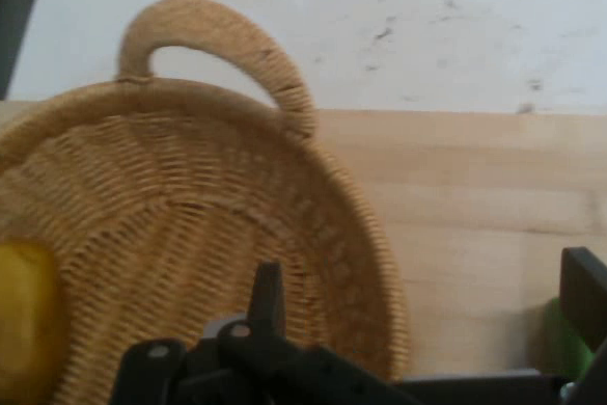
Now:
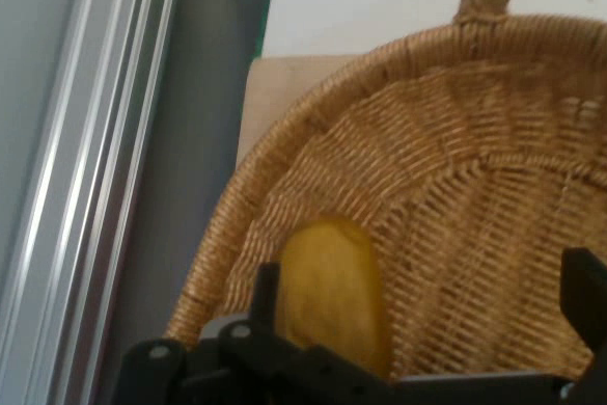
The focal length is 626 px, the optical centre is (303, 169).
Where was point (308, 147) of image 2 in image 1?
[3, 180]
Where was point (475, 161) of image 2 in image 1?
[162, 197]
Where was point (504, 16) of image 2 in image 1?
[149, 78]
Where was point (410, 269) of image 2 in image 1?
[99, 289]
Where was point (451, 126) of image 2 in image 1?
[143, 167]
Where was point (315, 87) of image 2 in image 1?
[1, 126]
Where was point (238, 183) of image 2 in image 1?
out of view
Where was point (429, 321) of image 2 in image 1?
[109, 333]
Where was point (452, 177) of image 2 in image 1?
[143, 210]
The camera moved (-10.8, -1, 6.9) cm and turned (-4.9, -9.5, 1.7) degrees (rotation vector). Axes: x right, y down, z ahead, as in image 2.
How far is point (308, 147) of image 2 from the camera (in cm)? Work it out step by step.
Same point in image 1: (3, 180)
Lens distortion: small
Corrected for the turn = (3, 180) rotated by (4.9, 9.5, -1.7) degrees = (122, 134)
Parallax in x = 122 - 308 = -186 px
Pixels from centre = 122 - 303 = -181 px
Depth = (focal length * move right - pixels from centre * move ahead) / parallax = (626 * (-10.8) - (-181) * 6.9) / (-186) = (-6760.8 - (-1248.9)) / (-186) = -5511.9 / (-186) = 29.6 cm
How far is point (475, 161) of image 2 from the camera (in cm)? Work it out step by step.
Same point in image 1: (162, 197)
Lens distortion: small
Corrected for the turn = (162, 197) rotated by (4.9, 9.5, -1.7) degrees = (268, 146)
Parallax in x = 268 - 475 = -207 px
Pixels from centre = 268 - 303 = -35 px
Depth = (focal length * move right - pixels from centre * move ahead) / parallax = (626 * (-10.8) - (-35) * 6.9) / (-207) = (-6760.8 - (-241.5)) / (-207) = -6519.3 / (-207) = 31.5 cm
